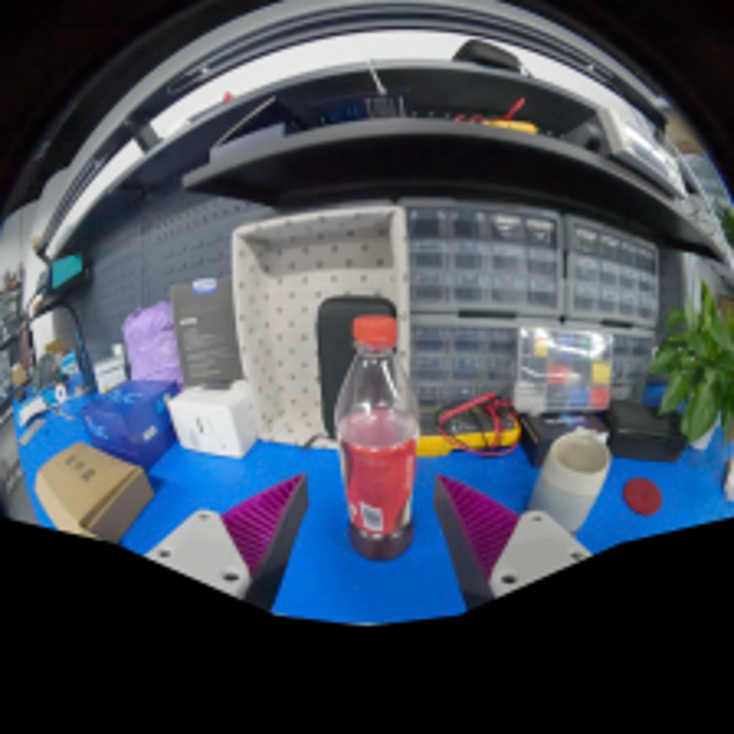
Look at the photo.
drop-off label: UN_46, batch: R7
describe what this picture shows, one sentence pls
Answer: A gripper with two purple-ribbed fingers faces a red-labelled drink bottle on a blue workbench, with boxes, a fabric bin, clear parts drawers and a leafy plant around it.
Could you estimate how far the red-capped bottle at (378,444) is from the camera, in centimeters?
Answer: 20.5 cm.
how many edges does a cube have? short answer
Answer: 12 edges
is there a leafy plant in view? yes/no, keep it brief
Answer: Yes, on the right side.
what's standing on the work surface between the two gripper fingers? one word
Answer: Bottle
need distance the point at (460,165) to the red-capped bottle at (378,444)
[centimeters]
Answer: 41.9 cm.
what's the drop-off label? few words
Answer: UN_46
